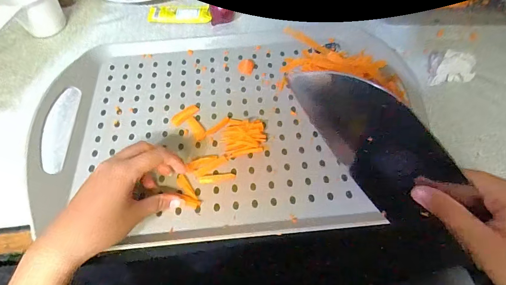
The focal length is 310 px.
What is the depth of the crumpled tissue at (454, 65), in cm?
41.3
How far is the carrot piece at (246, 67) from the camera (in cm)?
44.5
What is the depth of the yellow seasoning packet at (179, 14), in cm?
50.8
